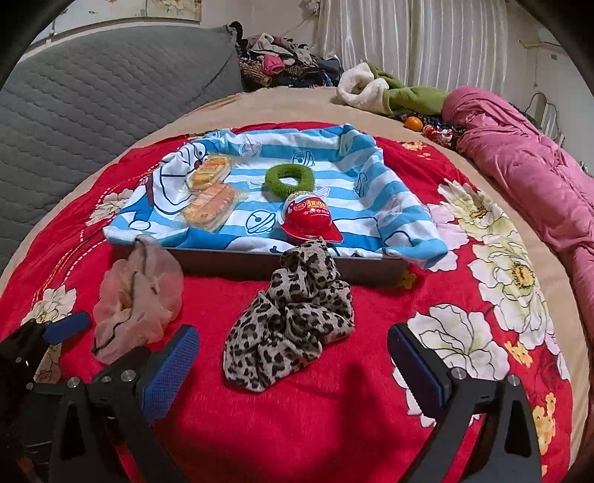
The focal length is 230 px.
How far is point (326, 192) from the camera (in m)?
0.284
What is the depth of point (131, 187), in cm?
30.1
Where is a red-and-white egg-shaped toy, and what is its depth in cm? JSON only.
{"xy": [310, 219], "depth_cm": 19.2}
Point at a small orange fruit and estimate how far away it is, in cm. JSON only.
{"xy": [413, 123], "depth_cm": 60.5}
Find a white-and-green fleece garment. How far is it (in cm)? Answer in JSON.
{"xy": [386, 89], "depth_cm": 65.1}
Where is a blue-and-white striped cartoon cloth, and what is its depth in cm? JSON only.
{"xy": [371, 178], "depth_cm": 25.2}
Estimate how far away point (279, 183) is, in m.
0.258
